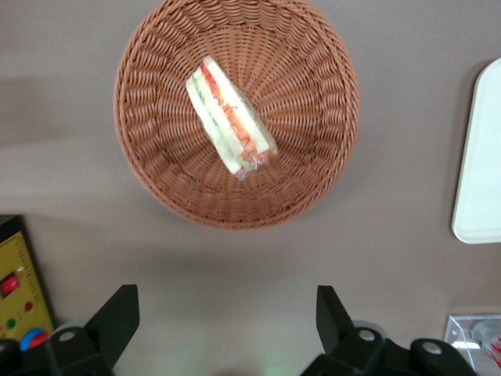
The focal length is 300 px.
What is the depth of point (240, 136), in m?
0.306
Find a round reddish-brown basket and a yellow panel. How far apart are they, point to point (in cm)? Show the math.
Round reddish-brown basket: pixel (313, 164), depth ≈ 40.5 cm
Yellow panel: pixel (19, 290), depth ≈ 45.3 cm
Gap in the image plane ≈ 46.8 cm
Depth gap = 45.3 - 40.5 = 4.8 cm
Total distance = √(gap in the image plane² + depth gap²) = √(46.8² + 4.8²) = 47.0 cm
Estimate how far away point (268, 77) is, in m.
0.376
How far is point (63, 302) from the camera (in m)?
0.524
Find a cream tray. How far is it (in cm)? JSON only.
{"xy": [478, 157], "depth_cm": 42.6}
